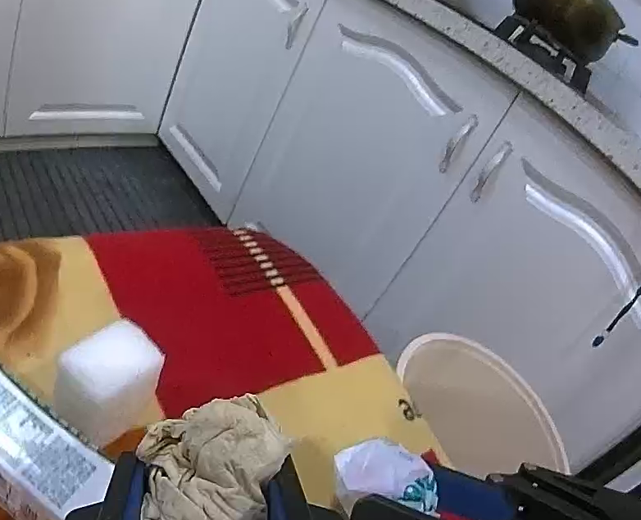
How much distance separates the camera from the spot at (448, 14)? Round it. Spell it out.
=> seventy-three centimetres
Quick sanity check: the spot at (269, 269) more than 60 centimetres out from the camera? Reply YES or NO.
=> NO
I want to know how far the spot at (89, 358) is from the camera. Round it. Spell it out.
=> nineteen centimetres
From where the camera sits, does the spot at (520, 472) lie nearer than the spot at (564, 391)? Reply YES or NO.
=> YES
